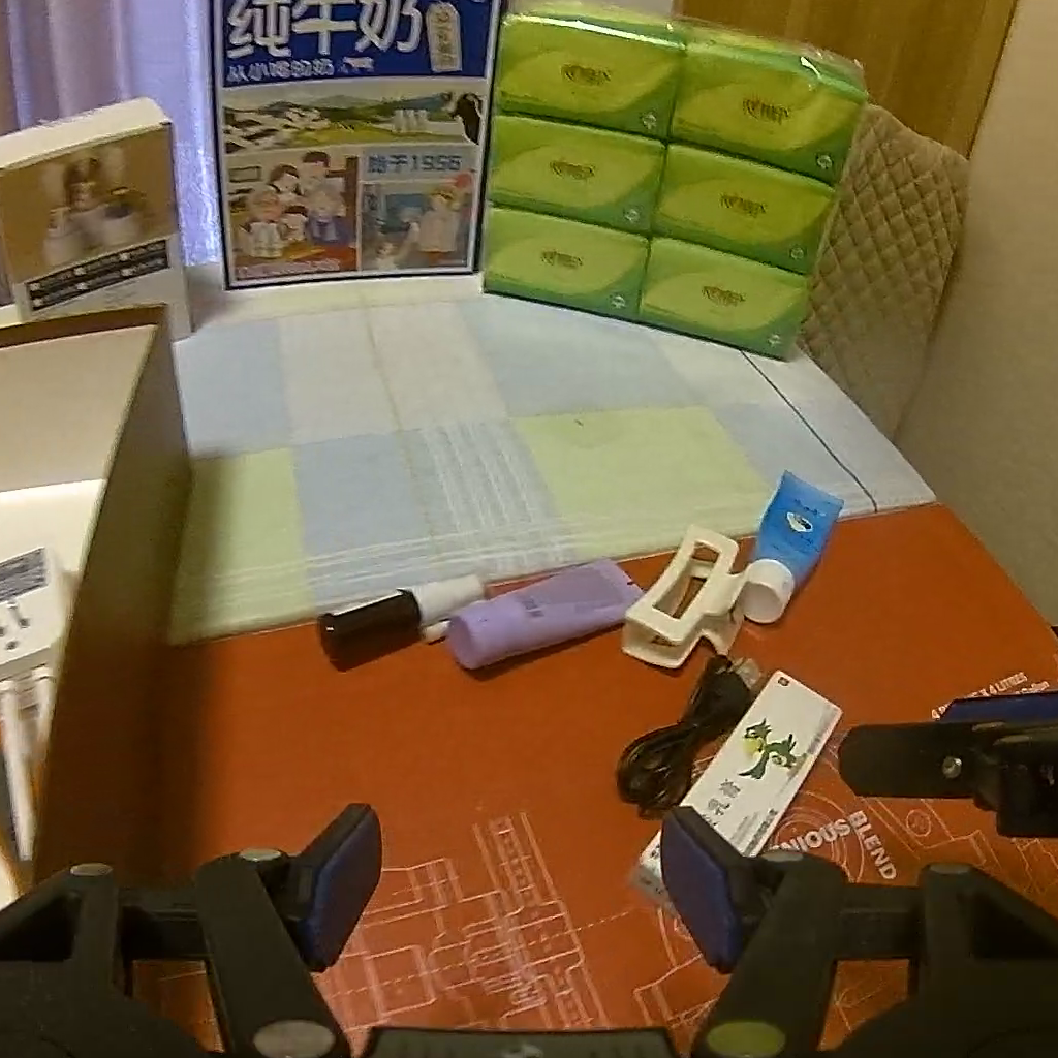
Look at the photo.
The camera sees the purple tube at (587, 598) at a depth of 39 cm.
To fit around the purple tube at (587, 598), the fingers should spread 3 cm.
The scene depth at the box at (82, 188) is 39 cm.
